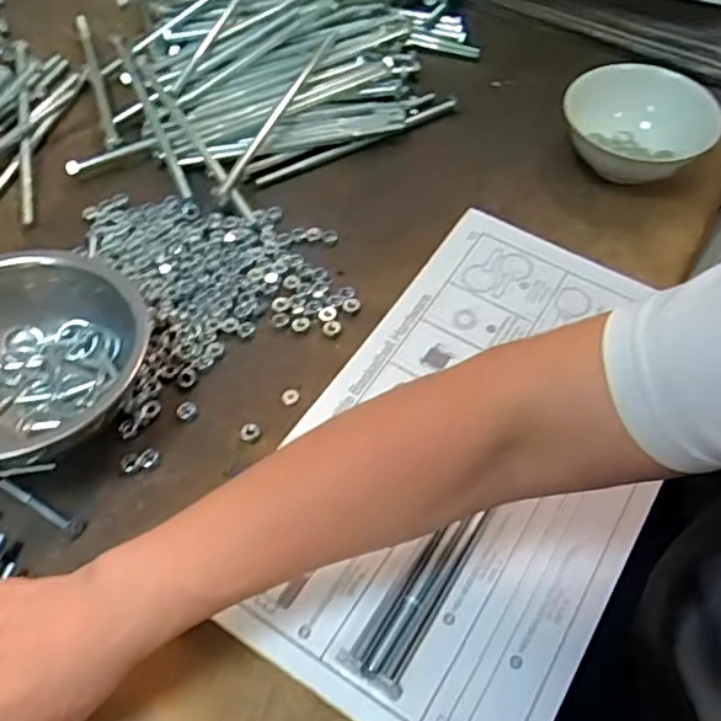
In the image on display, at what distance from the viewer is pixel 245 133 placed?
67.6 cm

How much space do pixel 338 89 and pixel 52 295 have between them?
358 mm

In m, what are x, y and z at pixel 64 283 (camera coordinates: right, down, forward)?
(-0.222, -0.058, 0.514)

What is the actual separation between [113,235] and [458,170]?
0.334m

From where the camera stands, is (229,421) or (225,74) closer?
(229,421)

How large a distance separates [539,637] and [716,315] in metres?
0.228

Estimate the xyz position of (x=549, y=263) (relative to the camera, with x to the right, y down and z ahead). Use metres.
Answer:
(0.153, -0.078, 0.562)

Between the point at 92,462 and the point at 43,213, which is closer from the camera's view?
the point at 92,462

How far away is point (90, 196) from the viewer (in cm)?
64.5

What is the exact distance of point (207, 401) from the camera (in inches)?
20.18

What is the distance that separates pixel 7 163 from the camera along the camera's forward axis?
676 mm

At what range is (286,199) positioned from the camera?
63.5 centimetres

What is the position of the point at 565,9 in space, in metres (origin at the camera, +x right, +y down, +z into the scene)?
(0.227, -0.390, 0.776)

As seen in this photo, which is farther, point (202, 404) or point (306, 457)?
point (202, 404)

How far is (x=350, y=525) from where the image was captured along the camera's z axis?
0.317 meters

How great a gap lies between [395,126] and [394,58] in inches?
3.38

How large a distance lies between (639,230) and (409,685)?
45.9 cm

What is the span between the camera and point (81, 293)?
0.521 meters

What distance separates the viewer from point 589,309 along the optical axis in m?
0.540

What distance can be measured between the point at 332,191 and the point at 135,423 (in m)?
0.286

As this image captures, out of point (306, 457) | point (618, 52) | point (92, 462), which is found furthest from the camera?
point (618, 52)

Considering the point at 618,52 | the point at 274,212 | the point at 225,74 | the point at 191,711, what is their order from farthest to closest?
the point at 618,52 > the point at 225,74 > the point at 274,212 > the point at 191,711

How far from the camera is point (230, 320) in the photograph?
1.826 feet
